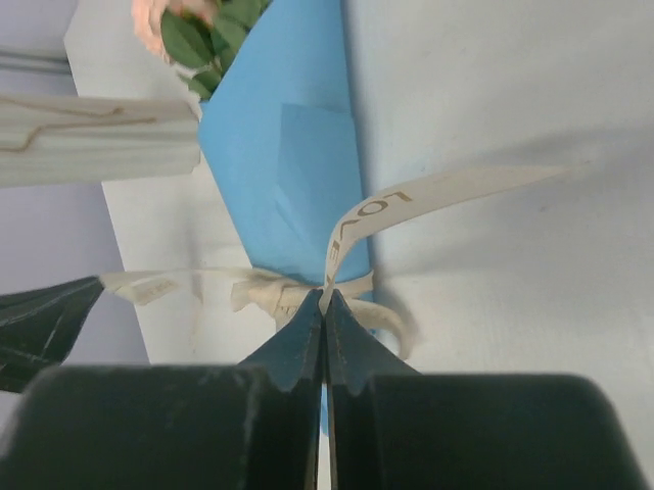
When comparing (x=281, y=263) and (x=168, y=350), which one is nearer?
(x=281, y=263)

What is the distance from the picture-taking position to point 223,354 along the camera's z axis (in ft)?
1.654

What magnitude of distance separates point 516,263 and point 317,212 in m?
0.125

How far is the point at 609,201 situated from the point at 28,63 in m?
0.862

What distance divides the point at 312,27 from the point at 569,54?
14.7 centimetres

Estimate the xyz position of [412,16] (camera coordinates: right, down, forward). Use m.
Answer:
(0.051, -0.142, 0.241)

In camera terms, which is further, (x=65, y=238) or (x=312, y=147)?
(x=65, y=238)

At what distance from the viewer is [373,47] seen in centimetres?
26.3

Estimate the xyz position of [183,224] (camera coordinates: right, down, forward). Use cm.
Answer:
(-18.4, -3.4, 50.6)

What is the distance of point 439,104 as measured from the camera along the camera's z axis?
240 mm

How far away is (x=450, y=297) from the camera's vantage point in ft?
0.862

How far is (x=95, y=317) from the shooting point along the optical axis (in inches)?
28.14

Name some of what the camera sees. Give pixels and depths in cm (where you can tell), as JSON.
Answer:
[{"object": "ribbon", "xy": [409, 199]}, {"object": "blue wrap", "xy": [287, 174], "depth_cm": 25.8}, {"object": "knot", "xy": [271, 291], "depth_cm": 29.8}]

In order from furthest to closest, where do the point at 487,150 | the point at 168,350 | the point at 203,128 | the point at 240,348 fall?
the point at 168,350, the point at 240,348, the point at 203,128, the point at 487,150

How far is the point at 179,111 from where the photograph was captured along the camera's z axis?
1.370 feet

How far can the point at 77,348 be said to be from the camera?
690 mm

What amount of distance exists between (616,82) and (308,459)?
0.211 metres

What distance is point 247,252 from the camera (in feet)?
1.016
